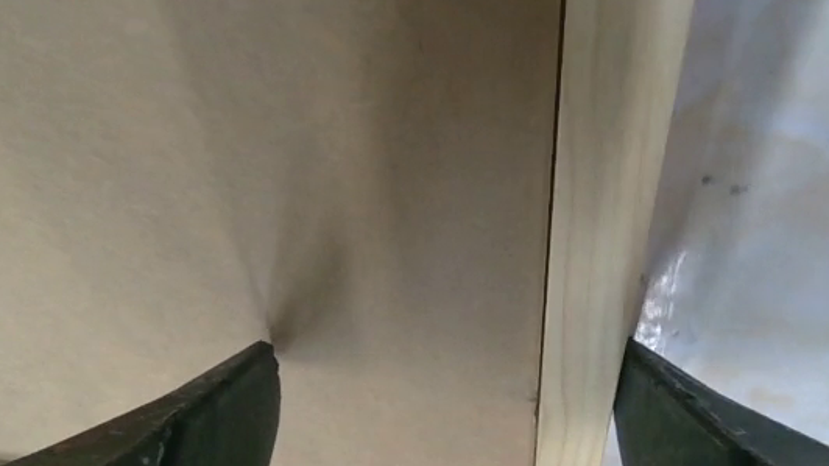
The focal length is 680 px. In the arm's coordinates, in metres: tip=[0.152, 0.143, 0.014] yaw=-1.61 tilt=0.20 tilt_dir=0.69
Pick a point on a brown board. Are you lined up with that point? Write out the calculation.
Brown board: at (178, 98)
Going straight down, the gripper lands at: (443, 351)
Error right in the picture: about -0.044 m
Error up in the picture: about 0.059 m
Picture right, in the arm's axes = (cos(yaw), sin(yaw)) = (cos(-1.61), sin(-1.61)) = (-0.039, -0.999)
Picture up, in the arm's axes = (-sin(yaw), cos(yaw)) = (0.999, -0.039)
Move = error right * picture right + error up * picture up = -0.044 * (-0.039, -0.999) + 0.059 * (0.999, -0.039) = (0.061, 0.042) m
Target = tip + move = (0.152, 0.143) + (0.061, 0.042) = (0.213, 0.185) m
Distance to move = sqrt(0.061^2 + 0.042^2) = 0.074 m
Lined up (within 0.02 m)? 0.074 >= 0.02, so no
